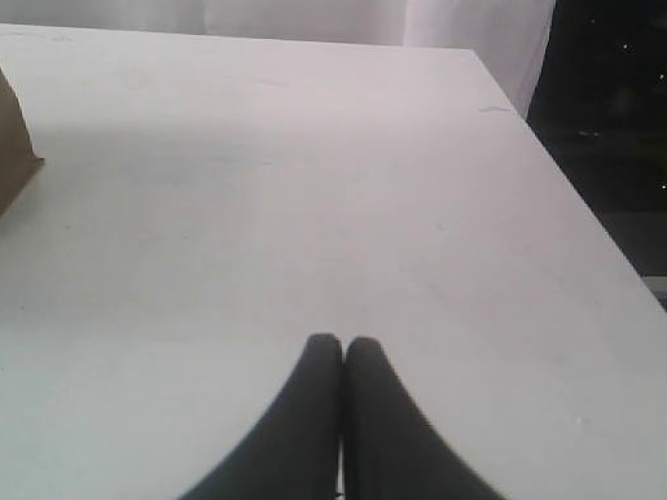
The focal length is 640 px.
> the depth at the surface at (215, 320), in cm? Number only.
35.6
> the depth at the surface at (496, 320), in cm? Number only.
36.6
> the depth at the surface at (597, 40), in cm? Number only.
206.8
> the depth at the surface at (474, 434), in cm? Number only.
30.4
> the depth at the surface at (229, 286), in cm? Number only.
37.9
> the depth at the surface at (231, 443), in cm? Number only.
29.5
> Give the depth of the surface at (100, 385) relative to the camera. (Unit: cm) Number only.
31.9
